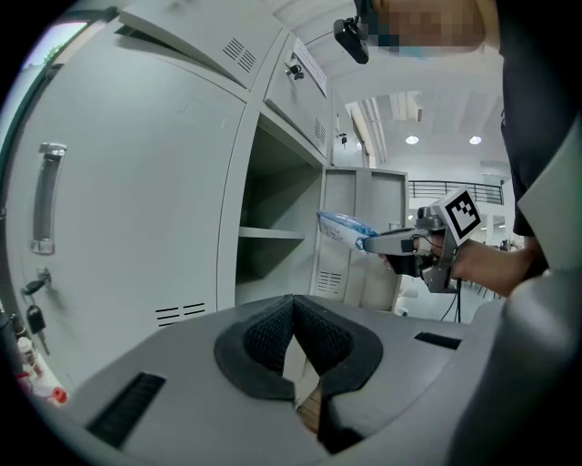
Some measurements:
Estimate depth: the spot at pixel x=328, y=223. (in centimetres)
I'd say 24.5 cm.
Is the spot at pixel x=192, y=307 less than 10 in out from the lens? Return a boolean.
True
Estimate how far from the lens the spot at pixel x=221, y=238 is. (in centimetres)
Close to 18.0 cm.
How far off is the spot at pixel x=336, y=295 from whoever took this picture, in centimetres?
38.4 cm, roughly.
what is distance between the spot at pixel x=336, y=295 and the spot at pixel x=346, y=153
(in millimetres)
Roughly 517 mm.
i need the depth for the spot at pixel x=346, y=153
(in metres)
It's roughly 0.479 m from the lens.
